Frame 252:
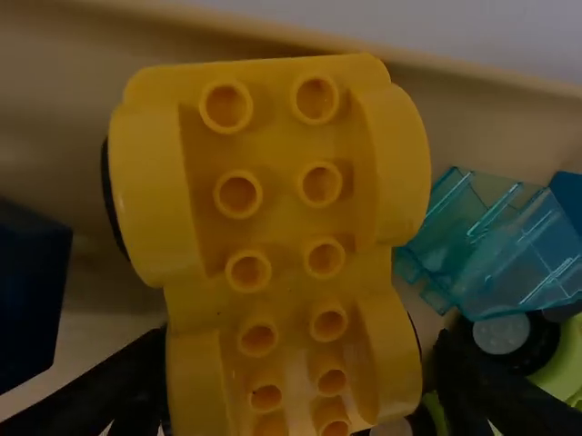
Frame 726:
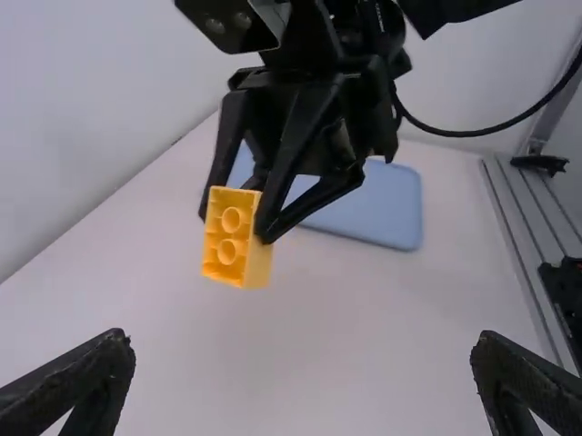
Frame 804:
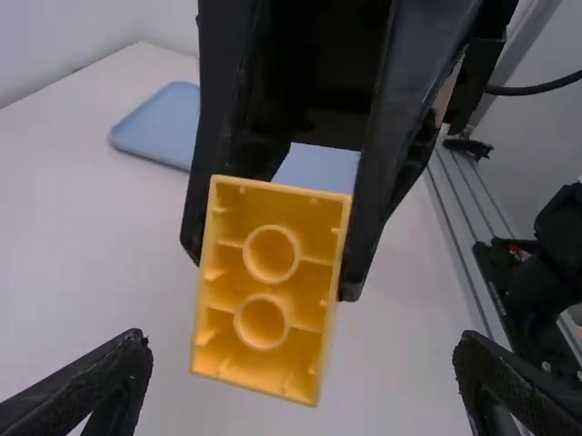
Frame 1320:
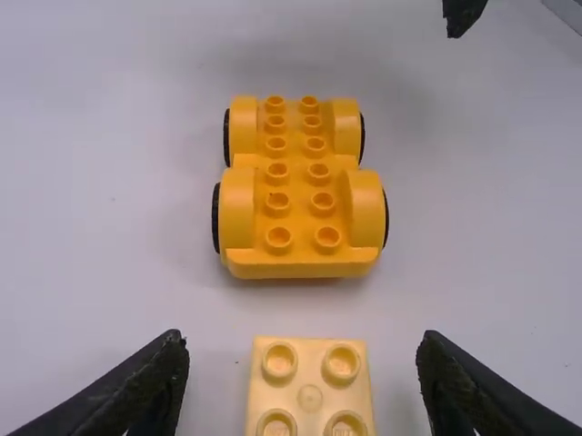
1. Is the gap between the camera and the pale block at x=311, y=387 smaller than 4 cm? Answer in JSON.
{"estimate": false}
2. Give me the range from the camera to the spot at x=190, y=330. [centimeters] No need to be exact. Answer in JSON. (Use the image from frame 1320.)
{"estimate_cm": 12}
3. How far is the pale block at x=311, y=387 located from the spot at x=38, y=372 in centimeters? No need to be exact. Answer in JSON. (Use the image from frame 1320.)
{"estimate_cm": 9}
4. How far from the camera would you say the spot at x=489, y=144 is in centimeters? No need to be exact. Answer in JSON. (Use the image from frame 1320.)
{"estimate_cm": 20}
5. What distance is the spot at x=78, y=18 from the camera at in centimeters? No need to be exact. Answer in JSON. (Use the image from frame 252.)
{"estimate_cm": 7}
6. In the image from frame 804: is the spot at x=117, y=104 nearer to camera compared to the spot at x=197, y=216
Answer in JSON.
{"estimate": false}
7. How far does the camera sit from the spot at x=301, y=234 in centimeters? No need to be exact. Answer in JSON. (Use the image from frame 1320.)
{"estimate_cm": 12}
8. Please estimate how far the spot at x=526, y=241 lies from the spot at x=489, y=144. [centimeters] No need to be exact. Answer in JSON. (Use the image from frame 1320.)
{"estimate_cm": 7}
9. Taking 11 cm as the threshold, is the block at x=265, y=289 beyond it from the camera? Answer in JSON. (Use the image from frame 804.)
{"estimate": false}
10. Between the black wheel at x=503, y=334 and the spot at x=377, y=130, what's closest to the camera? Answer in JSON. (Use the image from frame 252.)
{"estimate": "spot at x=377, y=130"}
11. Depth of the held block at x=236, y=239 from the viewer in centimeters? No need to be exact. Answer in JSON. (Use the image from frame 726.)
{"estimate_cm": 18}
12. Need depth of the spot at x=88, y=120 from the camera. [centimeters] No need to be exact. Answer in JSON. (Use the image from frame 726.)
{"estimate_cm": 55}
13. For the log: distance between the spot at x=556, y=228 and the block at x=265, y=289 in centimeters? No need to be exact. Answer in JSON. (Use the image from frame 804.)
{"estimate_cm": 39}
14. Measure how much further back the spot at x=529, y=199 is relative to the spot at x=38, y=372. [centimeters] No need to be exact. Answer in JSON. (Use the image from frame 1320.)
{"estimate_cm": 7}
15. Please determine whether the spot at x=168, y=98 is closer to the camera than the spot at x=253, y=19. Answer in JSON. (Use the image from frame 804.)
{"estimate": false}
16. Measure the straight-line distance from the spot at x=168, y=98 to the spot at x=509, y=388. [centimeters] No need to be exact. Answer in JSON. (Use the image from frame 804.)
{"estimate_cm": 67}
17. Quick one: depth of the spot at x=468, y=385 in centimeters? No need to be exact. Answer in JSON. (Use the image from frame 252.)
{"estimate_cm": 8}
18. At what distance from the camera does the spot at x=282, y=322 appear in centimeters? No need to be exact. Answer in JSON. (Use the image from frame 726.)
{"estimate_cm": 43}
